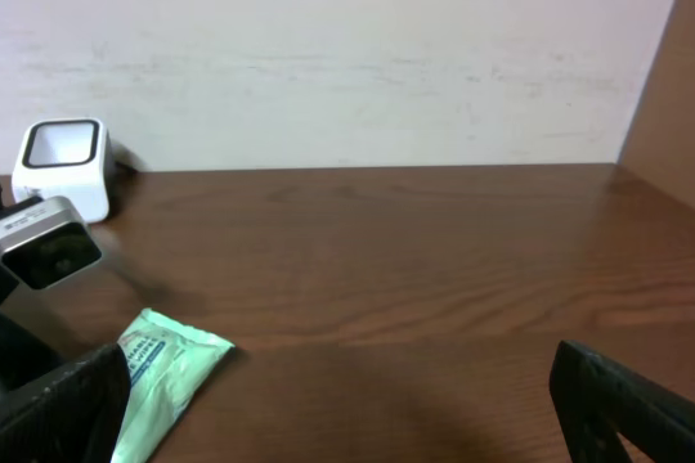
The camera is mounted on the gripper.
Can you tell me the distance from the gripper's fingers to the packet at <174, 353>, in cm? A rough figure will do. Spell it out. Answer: twenty-one centimetres
